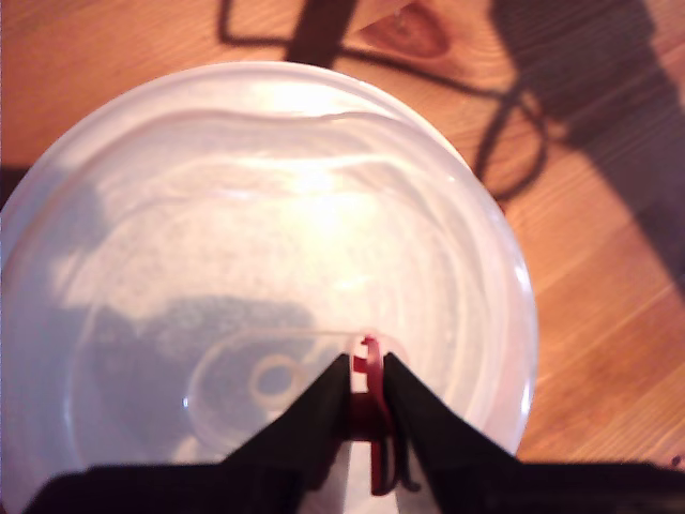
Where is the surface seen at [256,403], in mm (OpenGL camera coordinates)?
(-39, -55, -195)

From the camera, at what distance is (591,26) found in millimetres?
232

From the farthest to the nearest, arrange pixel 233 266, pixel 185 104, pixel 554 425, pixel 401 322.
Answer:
pixel 554 425 > pixel 401 322 > pixel 233 266 > pixel 185 104

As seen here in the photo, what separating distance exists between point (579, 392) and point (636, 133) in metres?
0.138

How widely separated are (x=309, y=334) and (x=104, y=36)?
0.433 feet

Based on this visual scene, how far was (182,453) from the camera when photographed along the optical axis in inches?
7.40

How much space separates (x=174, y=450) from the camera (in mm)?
187

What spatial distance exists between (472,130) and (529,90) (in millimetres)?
35

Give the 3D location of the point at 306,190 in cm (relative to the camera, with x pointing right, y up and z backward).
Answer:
(-1.9, 3.0, -19.2)

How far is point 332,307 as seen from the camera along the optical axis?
0.201 meters

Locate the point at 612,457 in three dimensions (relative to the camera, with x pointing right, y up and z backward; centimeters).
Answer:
(14.4, -10.7, -27.1)

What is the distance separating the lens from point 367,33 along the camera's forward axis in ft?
0.657

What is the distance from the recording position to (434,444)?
0.277ft

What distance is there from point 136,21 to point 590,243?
22.5 cm

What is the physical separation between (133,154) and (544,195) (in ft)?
0.597

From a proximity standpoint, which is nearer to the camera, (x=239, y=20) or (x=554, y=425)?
(x=239, y=20)

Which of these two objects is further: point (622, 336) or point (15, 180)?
point (622, 336)

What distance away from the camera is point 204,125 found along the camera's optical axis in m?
0.173

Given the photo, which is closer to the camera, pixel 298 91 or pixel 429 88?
pixel 298 91

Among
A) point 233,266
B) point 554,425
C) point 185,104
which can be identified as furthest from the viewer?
point 554,425

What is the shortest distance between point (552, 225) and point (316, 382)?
0.173m

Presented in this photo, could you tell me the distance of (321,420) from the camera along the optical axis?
0.094m

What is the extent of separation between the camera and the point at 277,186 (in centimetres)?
18.8
